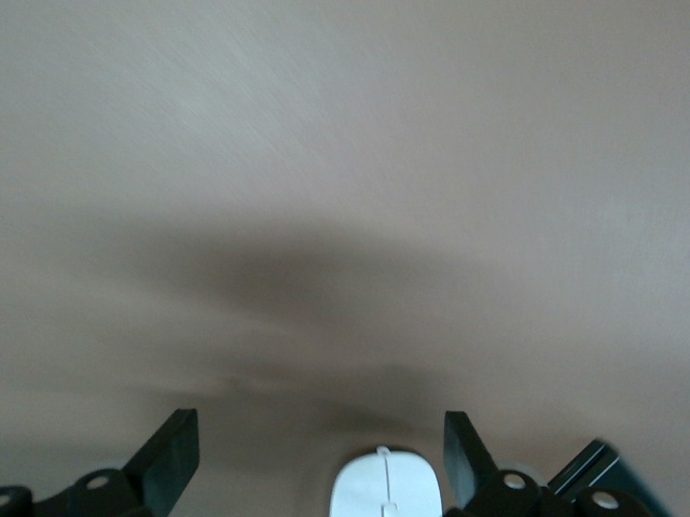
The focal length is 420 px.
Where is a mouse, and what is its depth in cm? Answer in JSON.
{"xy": [385, 485], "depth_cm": 21.3}
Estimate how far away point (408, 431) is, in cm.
21.8
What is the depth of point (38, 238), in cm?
16.8
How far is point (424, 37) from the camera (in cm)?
17.8
